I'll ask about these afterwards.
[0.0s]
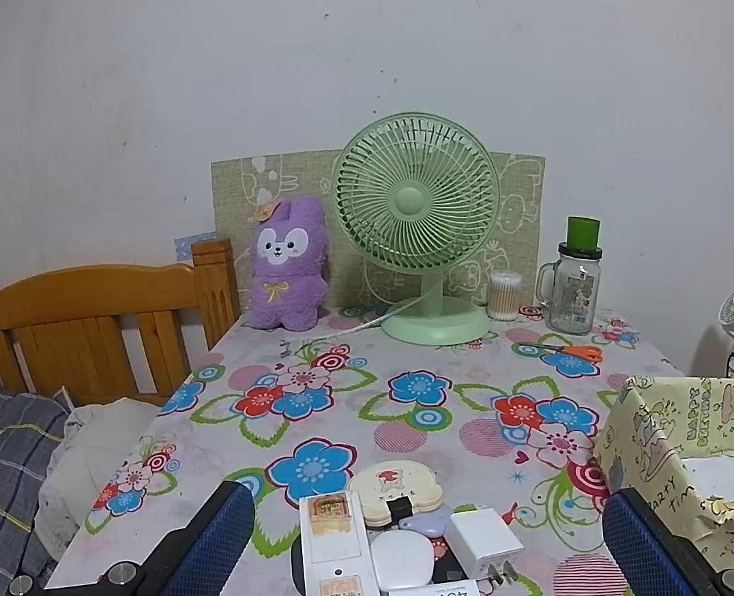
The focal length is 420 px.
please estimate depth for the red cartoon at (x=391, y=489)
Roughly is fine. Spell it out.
thirty-one centimetres
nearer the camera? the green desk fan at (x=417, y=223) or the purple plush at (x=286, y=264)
the green desk fan
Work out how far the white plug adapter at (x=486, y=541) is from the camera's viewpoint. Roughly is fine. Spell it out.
twenty-three centimetres
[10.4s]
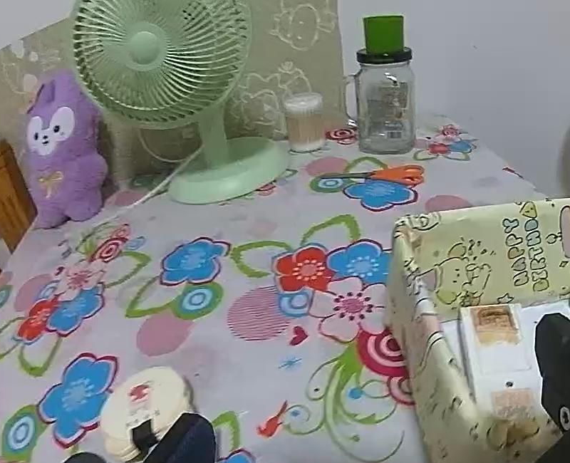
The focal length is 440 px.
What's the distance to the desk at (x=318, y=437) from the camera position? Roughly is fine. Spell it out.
twenty-five centimetres
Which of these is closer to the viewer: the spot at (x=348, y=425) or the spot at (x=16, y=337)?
the spot at (x=348, y=425)
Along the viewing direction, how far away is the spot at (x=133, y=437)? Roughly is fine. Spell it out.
twenty-five centimetres
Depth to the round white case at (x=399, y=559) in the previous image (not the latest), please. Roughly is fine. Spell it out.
twenty-four centimetres
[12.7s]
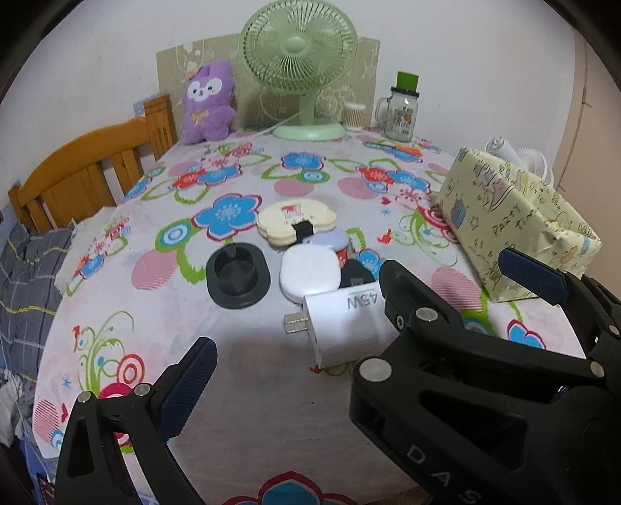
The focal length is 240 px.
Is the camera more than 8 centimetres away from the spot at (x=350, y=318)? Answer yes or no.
yes
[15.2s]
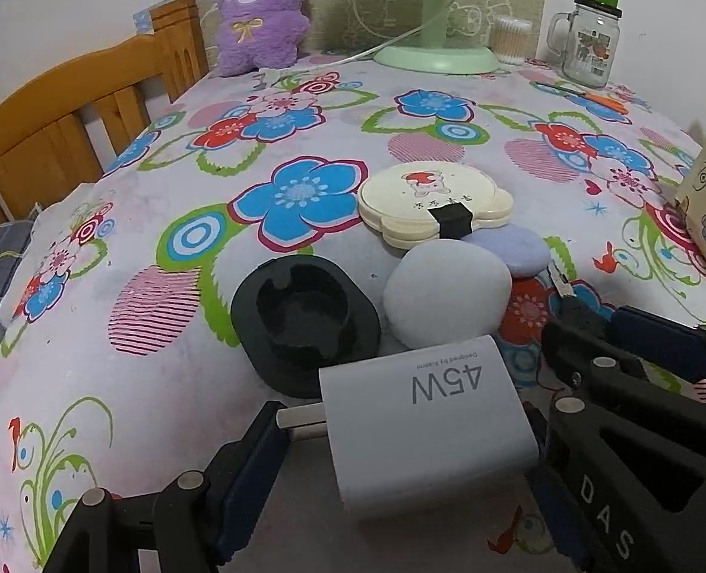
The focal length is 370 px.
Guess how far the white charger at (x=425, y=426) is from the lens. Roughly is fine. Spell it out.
nine centimetres
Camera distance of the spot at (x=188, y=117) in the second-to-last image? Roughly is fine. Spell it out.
forty-one centimetres
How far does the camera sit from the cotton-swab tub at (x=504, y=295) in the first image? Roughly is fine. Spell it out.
sixty-seven centimetres
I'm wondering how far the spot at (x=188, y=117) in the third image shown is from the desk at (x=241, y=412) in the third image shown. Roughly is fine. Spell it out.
fifty-eight centimetres
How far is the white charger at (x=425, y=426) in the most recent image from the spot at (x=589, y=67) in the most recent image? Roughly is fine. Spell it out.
fifty-four centimetres
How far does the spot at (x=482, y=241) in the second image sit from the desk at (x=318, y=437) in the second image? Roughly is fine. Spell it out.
sixteen centimetres
